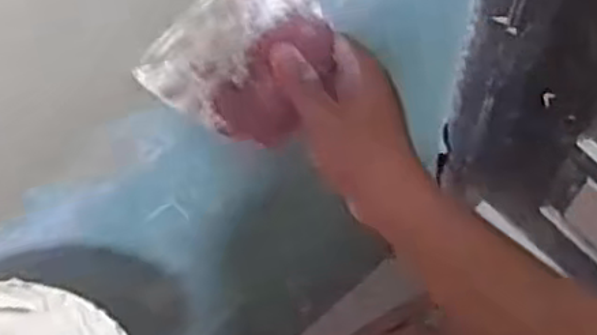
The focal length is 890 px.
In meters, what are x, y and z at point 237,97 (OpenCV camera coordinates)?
(-0.039, -0.046, 0.577)

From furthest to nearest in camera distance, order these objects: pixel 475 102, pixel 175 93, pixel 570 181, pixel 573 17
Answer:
1. pixel 570 181
2. pixel 475 102
3. pixel 573 17
4. pixel 175 93

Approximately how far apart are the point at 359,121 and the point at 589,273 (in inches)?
37.60

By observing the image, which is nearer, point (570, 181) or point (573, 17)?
point (573, 17)

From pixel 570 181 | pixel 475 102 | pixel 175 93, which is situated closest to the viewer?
pixel 175 93

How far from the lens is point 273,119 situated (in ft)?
1.918

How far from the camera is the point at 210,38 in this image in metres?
0.565

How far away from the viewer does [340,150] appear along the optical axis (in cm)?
54.9

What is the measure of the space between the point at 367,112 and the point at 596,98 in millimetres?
575

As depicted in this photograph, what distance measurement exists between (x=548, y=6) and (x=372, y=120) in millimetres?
446

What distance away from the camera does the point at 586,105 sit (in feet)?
3.478

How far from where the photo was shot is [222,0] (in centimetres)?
56.2

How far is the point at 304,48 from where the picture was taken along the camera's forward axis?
0.578 meters

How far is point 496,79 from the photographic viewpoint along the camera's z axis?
1010 mm

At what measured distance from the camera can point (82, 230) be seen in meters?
0.675

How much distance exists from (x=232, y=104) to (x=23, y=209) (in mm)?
163

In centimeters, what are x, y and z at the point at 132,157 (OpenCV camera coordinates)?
(-12.1, -0.8, 65.1)

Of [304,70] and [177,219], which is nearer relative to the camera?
[304,70]

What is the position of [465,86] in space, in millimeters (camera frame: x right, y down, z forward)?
(198, -96, 1042)

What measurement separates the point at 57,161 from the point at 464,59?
1.831ft

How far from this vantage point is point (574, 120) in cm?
110.9

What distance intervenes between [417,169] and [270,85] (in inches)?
4.42

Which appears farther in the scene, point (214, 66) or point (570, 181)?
point (570, 181)
